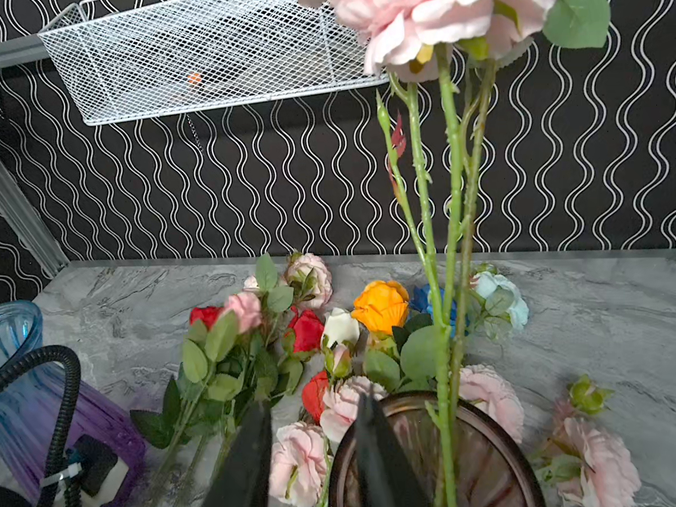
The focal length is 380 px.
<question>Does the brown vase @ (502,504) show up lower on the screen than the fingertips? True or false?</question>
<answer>True.</answer>
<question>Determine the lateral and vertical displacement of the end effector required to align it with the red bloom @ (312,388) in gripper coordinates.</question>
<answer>The in-plane displacement from the gripper axis to the red bloom @ (312,388) amounts to 2 mm to the right and 268 mm down.</answer>
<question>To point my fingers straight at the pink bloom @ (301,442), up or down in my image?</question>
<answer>Down, in the image.</answer>
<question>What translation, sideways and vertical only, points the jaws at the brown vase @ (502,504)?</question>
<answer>Move the gripper 94 mm to the right and 119 mm down.</answer>
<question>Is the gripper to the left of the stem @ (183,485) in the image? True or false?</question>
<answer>False.</answer>
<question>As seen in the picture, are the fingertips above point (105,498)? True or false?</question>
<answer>True.</answer>
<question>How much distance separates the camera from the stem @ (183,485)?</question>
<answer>It's roughly 410 mm from the lens.</answer>
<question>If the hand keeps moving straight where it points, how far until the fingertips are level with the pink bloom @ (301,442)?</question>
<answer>166 mm forward.</answer>
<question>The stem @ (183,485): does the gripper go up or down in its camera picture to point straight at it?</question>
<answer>Down.</answer>
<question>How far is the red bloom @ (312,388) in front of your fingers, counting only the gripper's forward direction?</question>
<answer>Close to 223 mm.</answer>
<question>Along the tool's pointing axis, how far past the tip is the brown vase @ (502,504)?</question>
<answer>Estimated 41 mm.</answer>
